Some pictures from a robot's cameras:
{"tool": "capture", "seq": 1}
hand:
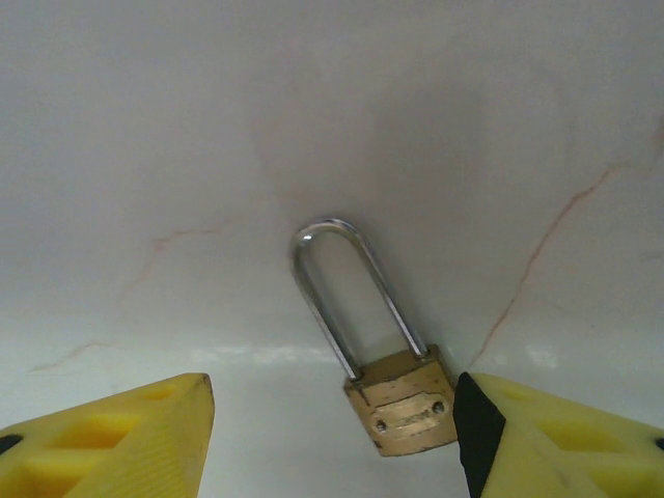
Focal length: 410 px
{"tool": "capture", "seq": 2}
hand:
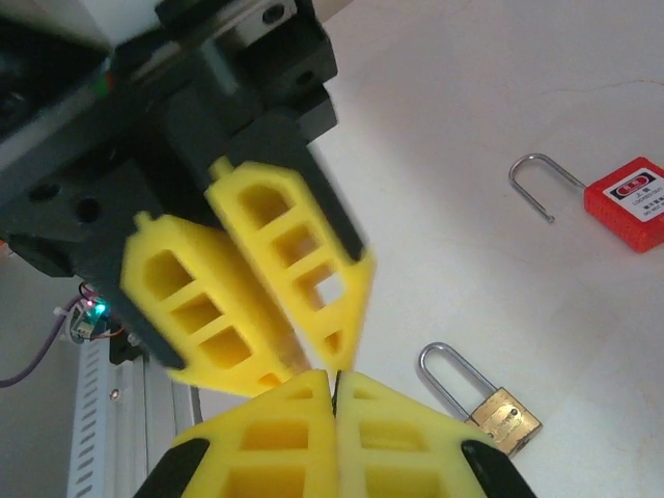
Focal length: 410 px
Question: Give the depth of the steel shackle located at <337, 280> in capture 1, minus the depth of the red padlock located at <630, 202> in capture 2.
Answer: -107 mm

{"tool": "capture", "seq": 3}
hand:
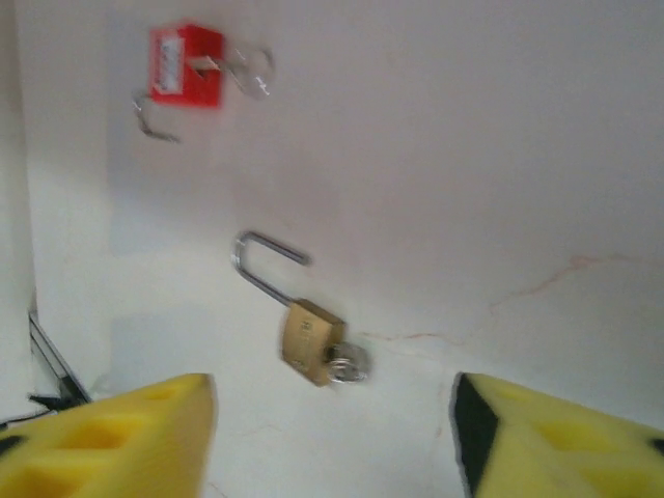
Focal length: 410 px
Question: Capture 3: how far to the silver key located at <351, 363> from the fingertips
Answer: 75 mm

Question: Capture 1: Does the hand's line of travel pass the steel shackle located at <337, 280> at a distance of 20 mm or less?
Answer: yes

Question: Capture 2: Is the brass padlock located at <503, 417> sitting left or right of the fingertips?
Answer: right

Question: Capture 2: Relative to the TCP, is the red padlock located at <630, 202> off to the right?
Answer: yes

